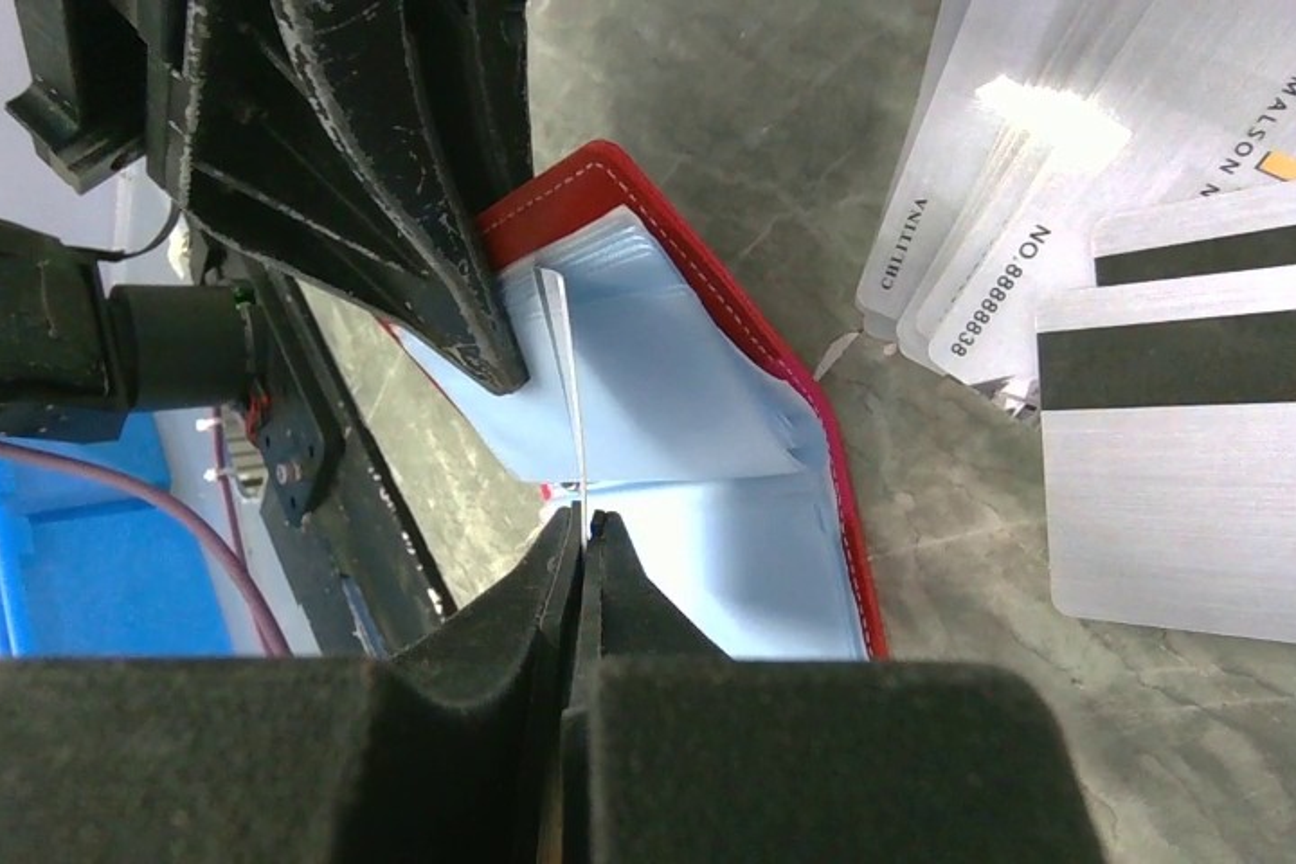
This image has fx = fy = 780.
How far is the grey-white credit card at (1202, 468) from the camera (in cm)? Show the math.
Actual span ≈ 5.4 cm
Opposite edges: (1202, 276), (1202, 630)
Span in pixels = 630 − 276 = 354 px
Depth = focal length × actual span / span in pixels = 780 × 5.4 / 354 = 11.9 cm
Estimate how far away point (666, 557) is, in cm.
20.0
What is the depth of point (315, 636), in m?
0.397
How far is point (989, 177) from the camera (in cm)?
13.6
